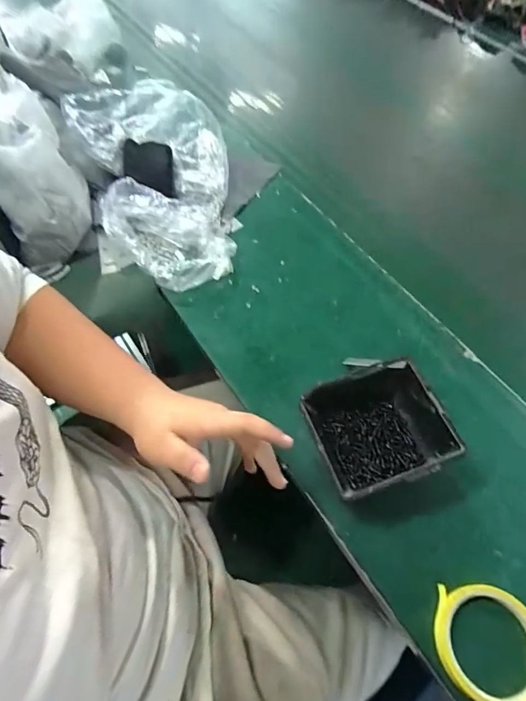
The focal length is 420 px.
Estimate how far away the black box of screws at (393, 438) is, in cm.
44.5
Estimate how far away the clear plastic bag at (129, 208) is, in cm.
60.0
